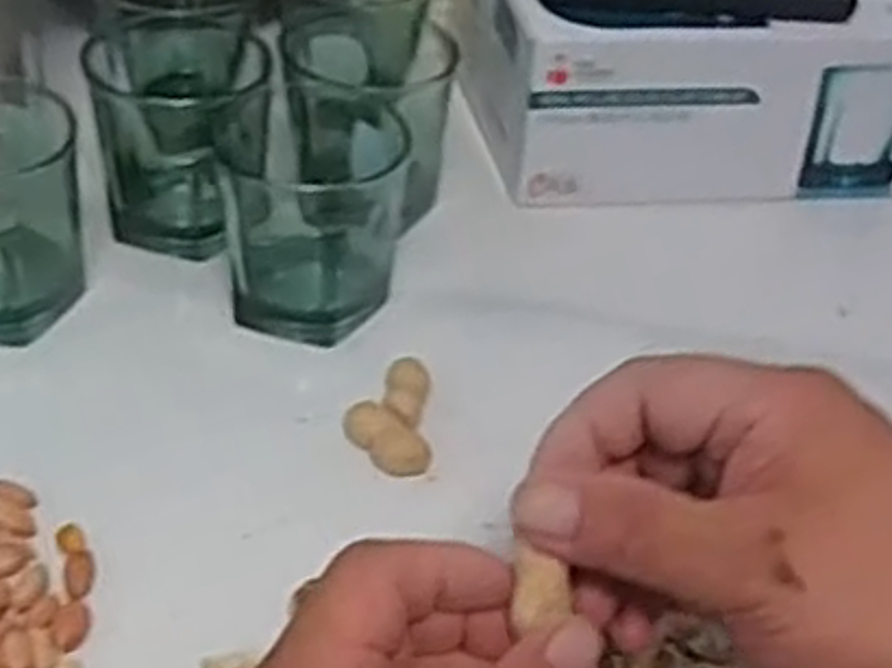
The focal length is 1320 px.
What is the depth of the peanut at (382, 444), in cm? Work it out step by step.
Edges: (352, 406), (423, 475)
Real size ≈ 3.6 cm
Size in the image = √((423 − 352)² + (475 − 406)²) = 99 px
Distance = focal length × real size / size in the image = 1320 × 3.6 / 99 = 48.0 cm
